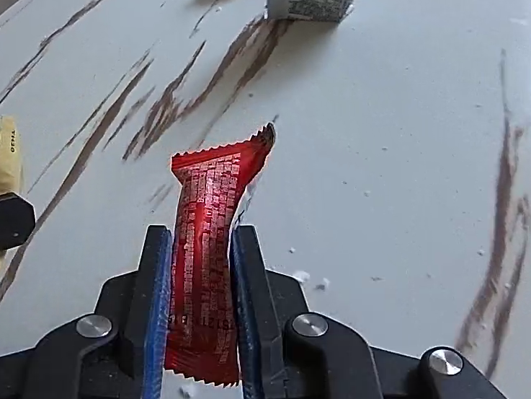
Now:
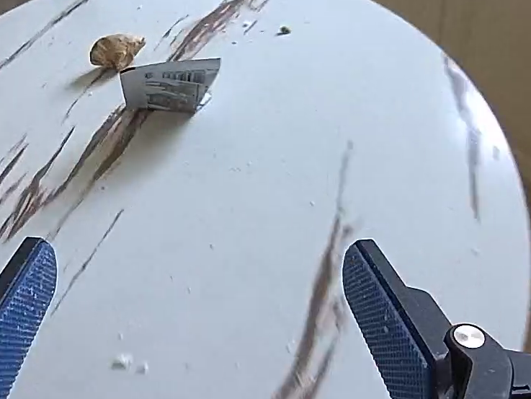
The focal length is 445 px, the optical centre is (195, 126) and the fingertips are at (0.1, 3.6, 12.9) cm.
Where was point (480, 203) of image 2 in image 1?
out of view
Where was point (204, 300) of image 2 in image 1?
[385, 205]
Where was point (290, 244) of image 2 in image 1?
[463, 147]
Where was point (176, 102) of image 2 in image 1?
[321, 10]
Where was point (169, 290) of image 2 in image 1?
[345, 196]
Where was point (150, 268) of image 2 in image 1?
[320, 174]
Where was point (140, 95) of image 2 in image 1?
[283, 2]
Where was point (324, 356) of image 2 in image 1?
[517, 260]
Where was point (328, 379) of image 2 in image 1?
[521, 285]
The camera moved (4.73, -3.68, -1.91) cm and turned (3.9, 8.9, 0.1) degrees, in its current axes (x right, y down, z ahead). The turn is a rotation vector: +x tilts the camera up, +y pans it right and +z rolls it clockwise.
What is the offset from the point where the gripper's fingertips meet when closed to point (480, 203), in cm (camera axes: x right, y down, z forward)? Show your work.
Match in image 1: out of view, so can't triangulate
Depth by eye ≈ 19.6 cm
Right of the camera ≈ 15.0 cm
Down from the camera ≈ 4.0 cm
From the fingertips = (right, down, depth) - fingertips = (15.0, 4.0, 19.6) - (0.1, 3.6, 12.9) = (14.9, 0.4, 6.7) cm
Is that point where the fingertips would close? no
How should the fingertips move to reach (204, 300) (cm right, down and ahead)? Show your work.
Match in image 1: (385, 205)
Lens distortion: too large to triangulate
Depth by eye ≈ 19.6 cm
Right of the camera ≈ 0.4 cm
Down from the camera ≈ 8.1 cm
From the fingertips = (right, down, depth) - fingertips = (0.4, 8.1, 19.6) - (0.1, 3.6, 12.9) = (0.3, 4.5, 6.7) cm
Is that point where the fingertips would close? no
